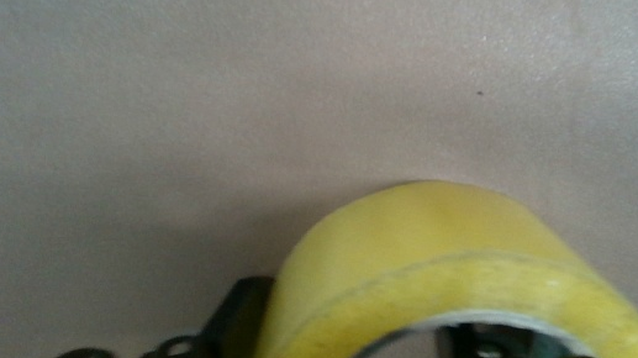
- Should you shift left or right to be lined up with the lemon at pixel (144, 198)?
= Not in view.
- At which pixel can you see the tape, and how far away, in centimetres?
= (412, 253), 11.0 cm
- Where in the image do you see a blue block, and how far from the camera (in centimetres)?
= Not in this picture.
